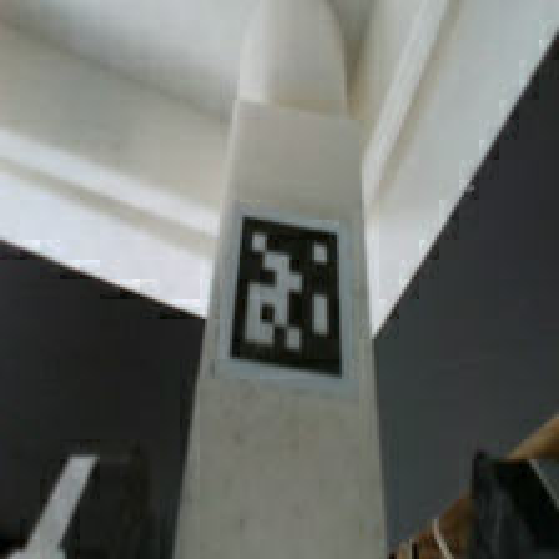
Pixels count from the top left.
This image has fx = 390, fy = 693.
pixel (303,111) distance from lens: 0.097 m
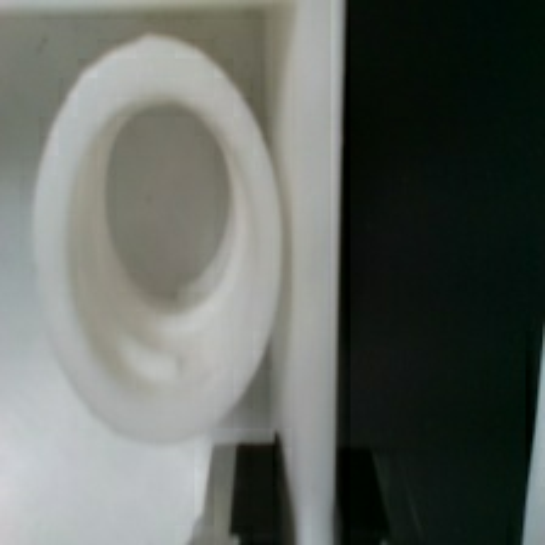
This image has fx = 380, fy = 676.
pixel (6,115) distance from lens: 0.062 m
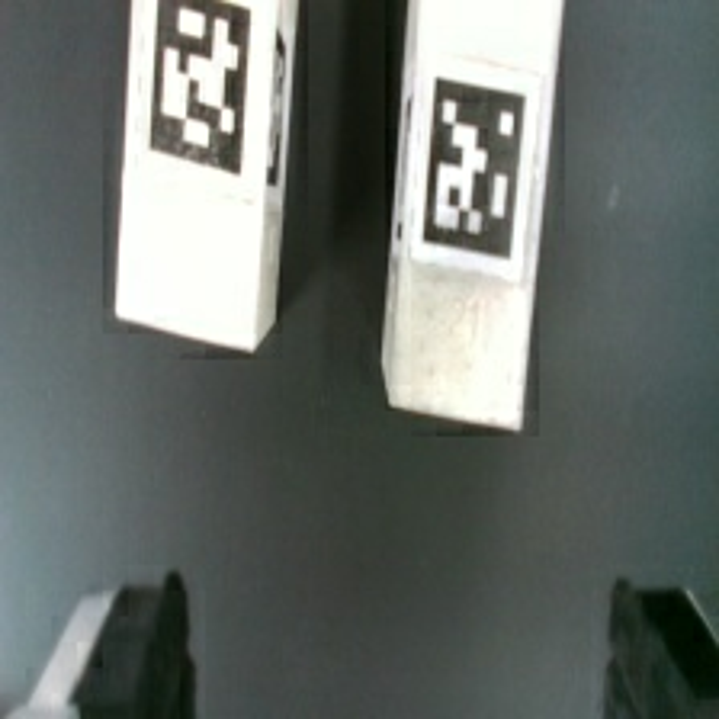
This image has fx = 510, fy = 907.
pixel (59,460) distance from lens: 0.145 m
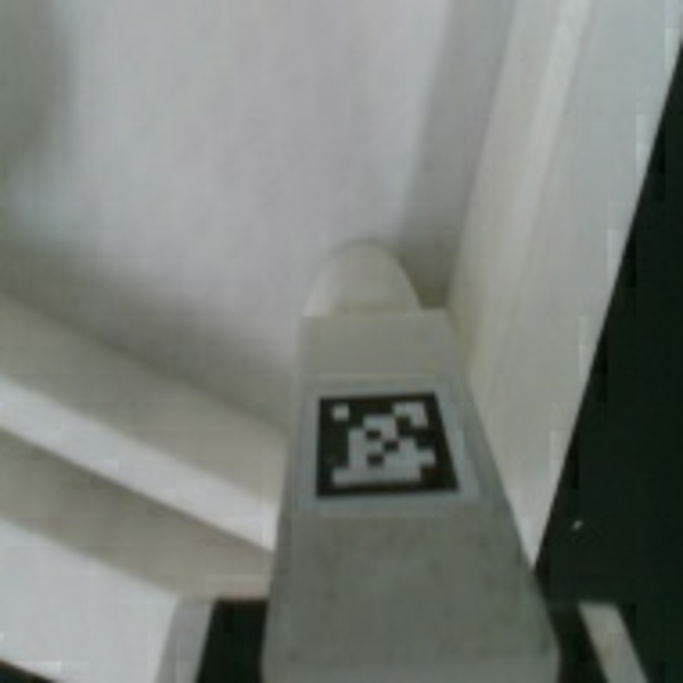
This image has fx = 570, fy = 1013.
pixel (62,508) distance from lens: 0.128 m
